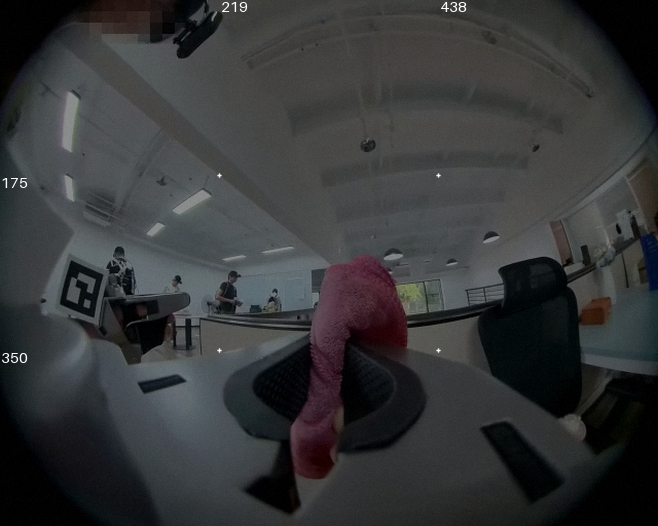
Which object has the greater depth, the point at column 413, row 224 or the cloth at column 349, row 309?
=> point at column 413, row 224
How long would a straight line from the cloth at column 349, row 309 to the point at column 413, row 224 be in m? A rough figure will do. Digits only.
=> 5.3
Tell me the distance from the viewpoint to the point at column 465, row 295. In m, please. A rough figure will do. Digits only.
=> 4.8
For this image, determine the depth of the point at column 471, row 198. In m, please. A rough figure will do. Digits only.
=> 3.3
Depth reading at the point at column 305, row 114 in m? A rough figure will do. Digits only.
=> 1.8
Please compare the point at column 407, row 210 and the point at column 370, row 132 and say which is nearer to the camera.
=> point at column 370, row 132
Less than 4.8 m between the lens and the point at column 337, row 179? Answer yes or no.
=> Yes.
